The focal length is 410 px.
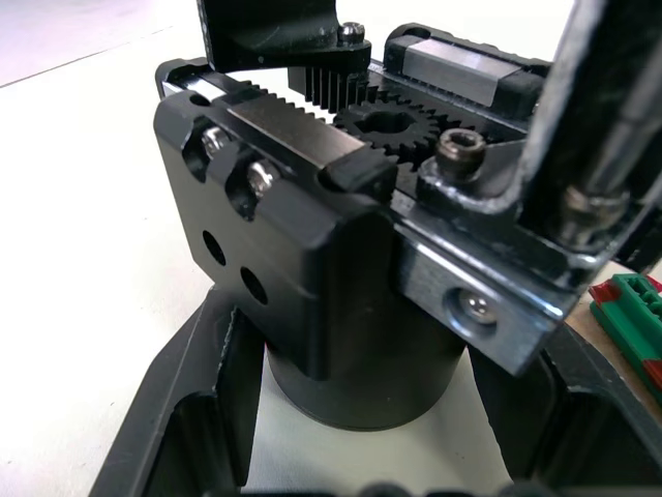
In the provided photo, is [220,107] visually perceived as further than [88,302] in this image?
No

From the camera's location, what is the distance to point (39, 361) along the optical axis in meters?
0.099

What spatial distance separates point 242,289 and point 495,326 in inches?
1.44

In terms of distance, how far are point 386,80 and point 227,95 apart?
2.9cm

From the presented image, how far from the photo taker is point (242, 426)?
0.068 metres

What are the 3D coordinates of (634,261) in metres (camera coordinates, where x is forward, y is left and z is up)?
(0.064, -0.049, -0.002)

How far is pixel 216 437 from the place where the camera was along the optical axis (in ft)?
0.203

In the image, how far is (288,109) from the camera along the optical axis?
62 mm

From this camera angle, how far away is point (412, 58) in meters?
0.073

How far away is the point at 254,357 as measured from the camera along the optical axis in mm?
76

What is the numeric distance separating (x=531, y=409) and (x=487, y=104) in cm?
5.0

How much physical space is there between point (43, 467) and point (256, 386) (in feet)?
0.160

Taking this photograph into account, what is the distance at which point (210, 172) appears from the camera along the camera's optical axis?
0.056 metres

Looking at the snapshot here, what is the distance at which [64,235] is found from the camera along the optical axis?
12.8 centimetres

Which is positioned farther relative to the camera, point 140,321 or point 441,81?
point 140,321

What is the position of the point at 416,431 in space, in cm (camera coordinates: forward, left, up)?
(8.9, -1.9, -4.0)

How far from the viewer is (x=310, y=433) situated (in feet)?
0.290

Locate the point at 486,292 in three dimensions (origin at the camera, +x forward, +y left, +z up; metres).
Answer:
(0.049, -0.019, -0.005)

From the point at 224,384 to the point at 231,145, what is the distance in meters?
0.035

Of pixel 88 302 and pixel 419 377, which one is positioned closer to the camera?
pixel 419 377
